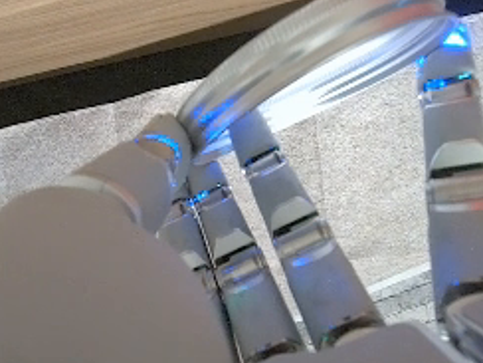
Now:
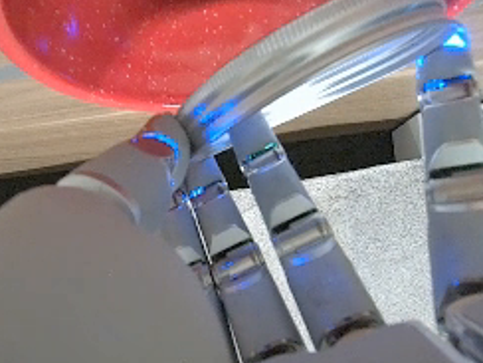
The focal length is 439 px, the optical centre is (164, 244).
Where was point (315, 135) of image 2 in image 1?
out of view
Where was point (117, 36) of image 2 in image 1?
out of view
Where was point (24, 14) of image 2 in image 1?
out of view
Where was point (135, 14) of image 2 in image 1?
out of view
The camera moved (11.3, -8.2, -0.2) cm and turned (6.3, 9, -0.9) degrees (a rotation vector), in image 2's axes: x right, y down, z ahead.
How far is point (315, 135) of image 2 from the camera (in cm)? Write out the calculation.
In image 1: out of view, so can't triangulate
Depth by eye ≈ 50.6 cm
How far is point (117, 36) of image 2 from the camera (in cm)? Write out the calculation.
In image 1: out of view, so can't triangulate
Depth by eye ≈ 19.7 cm
